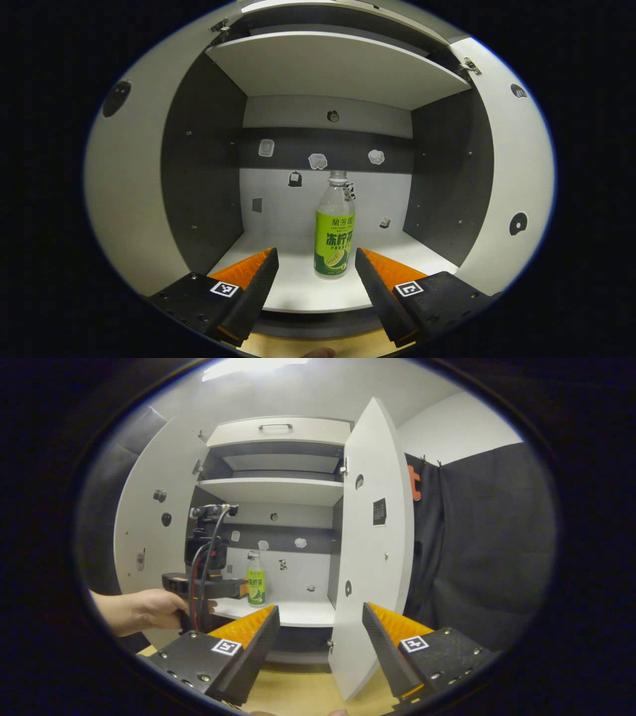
Guess how far the shelf seen at (297, 288) is from the lens. (Unit: cm) Roughly is fine.
Answer:
21 cm, roughly.
What is the distance between the camera and the spot at (396, 81), in cm? Roughly is fine.
Answer:
Looks like 25 cm.
Which has the larger distance to the camera, the spot at (216, 249) or the spot at (272, 64)?
Answer:
The spot at (216, 249) is more distant.
From the camera, how far is the spot at (236, 118), in cm? Roughly is fine.
Answer:
The camera is 32 cm from the spot at (236, 118).
Say the depth of the spot at (208, 182). (Unit: cm) Roughly is fine.
Answer:
The depth is 23 cm.
